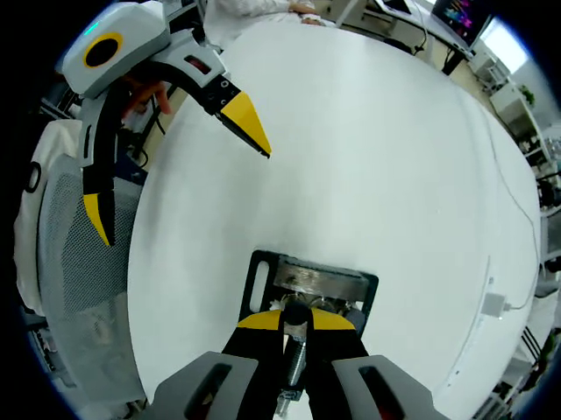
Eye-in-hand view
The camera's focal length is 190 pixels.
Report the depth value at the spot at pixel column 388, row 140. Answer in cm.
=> ~20.3 centimetres
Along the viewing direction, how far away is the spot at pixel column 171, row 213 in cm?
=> ~19.3 centimetres
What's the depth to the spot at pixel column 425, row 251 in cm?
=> ~18.8 centimetres
